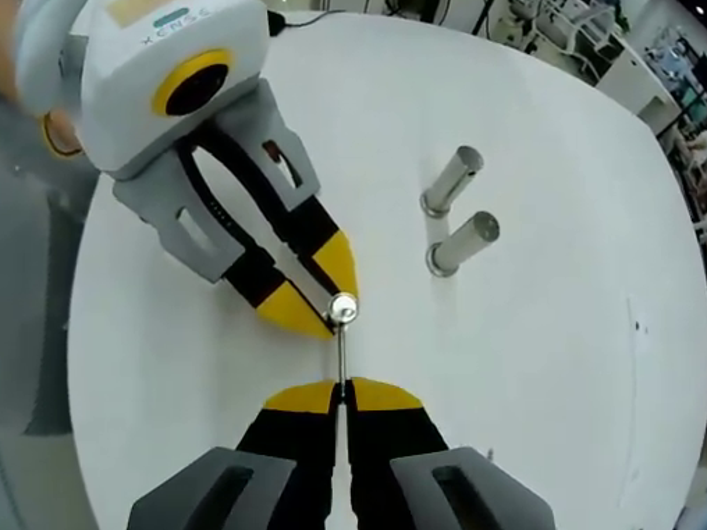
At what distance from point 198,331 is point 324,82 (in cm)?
25.4

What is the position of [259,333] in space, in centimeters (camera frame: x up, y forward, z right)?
(-4.4, 17.9, -6.0)

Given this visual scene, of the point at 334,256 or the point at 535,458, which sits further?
the point at 535,458

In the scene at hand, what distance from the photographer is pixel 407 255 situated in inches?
8.27

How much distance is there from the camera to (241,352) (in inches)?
6.83

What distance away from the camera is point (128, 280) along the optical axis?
6.79 inches

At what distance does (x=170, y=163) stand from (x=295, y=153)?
5.8cm

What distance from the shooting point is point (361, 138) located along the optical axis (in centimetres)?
23.7

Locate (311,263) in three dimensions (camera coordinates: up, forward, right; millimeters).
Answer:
(1, 142, -20)

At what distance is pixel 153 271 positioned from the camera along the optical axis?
0.178 m

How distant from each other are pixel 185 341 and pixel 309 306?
0.099 m

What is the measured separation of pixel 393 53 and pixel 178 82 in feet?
1.081

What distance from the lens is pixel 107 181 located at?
191 millimetres

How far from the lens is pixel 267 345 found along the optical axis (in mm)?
178

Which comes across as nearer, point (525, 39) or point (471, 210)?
point (471, 210)

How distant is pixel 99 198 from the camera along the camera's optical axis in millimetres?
185
